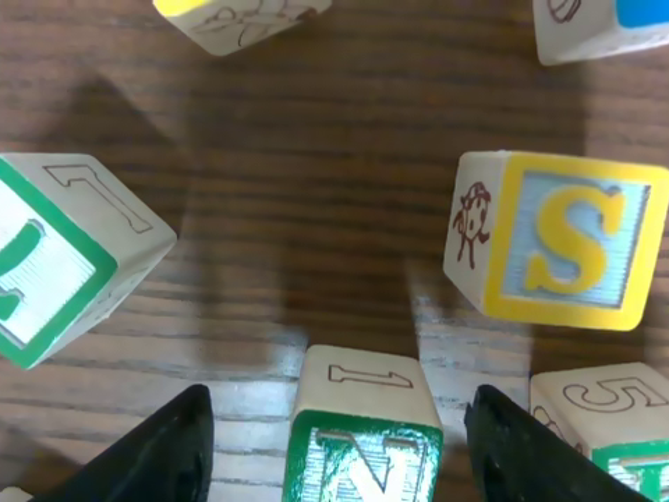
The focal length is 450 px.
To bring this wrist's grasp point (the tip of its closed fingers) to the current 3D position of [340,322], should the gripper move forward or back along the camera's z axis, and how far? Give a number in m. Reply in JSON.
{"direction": "forward", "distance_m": 0.019}

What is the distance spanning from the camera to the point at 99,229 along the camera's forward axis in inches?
3.32

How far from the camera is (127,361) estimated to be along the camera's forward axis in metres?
0.118

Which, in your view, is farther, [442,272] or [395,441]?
[442,272]

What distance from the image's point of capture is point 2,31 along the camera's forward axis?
0.102 m

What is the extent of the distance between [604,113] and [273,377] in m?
0.102

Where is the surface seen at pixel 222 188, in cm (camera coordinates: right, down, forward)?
(-2.7, -1.5, 10.8)

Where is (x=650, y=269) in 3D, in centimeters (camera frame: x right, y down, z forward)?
(5.6, 0.3, 7.9)

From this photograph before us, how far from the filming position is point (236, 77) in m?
0.103

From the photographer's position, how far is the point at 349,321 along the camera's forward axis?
114 mm

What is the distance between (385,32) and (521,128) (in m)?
0.038

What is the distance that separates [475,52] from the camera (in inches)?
3.98

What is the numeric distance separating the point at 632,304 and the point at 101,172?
113mm

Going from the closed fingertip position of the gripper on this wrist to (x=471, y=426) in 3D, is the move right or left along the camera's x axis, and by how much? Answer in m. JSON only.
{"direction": "right", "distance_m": 0.029}

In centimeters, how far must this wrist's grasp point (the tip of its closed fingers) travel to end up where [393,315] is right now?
3.0

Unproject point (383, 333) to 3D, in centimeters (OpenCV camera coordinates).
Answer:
(1.2, 2.1, 11.5)

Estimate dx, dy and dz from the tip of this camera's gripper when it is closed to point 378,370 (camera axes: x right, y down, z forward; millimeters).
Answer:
(11, -6, 10)

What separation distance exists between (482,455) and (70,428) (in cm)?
10.7

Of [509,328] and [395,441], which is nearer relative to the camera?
[395,441]

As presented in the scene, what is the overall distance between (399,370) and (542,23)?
0.271ft

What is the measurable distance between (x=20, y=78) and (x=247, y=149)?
0.055 m

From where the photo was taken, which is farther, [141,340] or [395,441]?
[141,340]

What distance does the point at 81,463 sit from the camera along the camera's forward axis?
12.4 centimetres

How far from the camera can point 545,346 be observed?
0.376 ft

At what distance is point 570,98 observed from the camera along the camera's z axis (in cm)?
10.3
